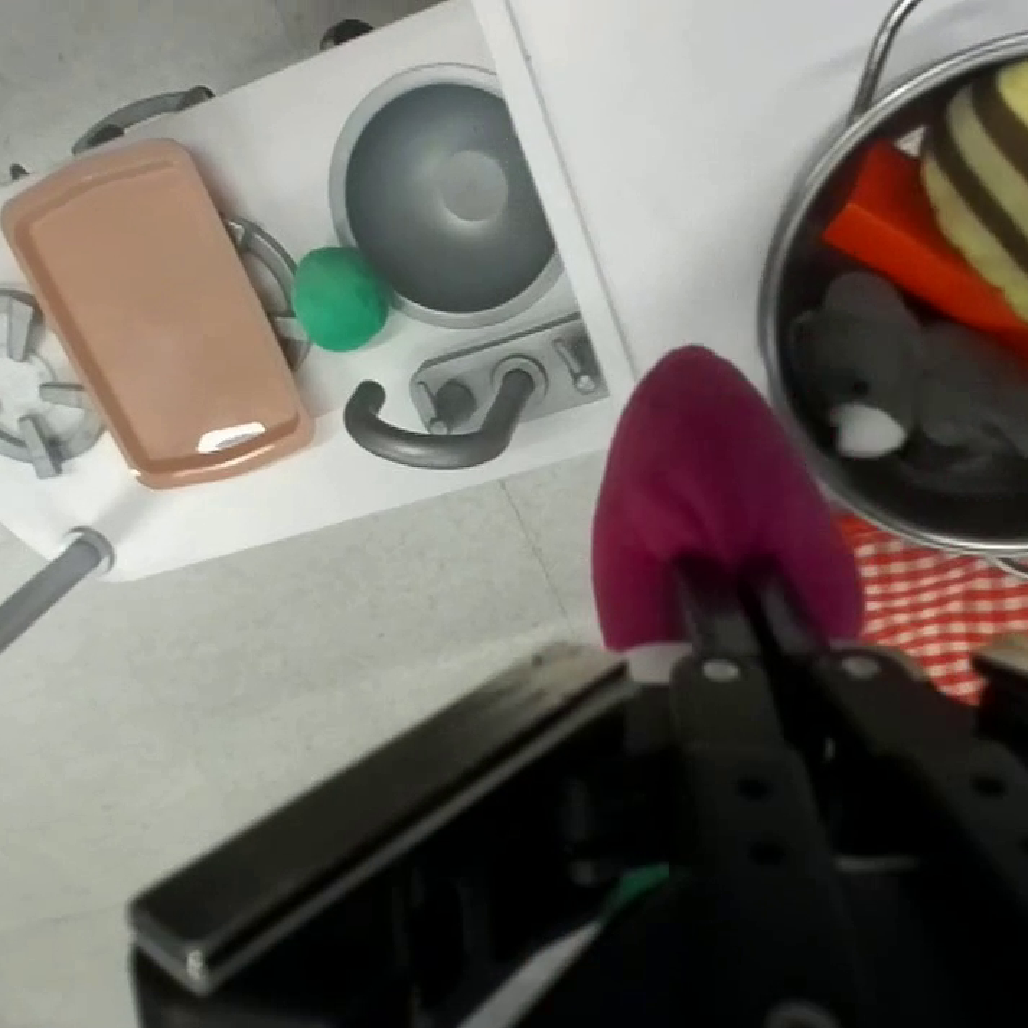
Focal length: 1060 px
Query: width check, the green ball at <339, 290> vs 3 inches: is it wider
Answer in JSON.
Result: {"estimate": false}
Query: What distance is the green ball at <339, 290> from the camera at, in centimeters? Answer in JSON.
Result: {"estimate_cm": 67.0}
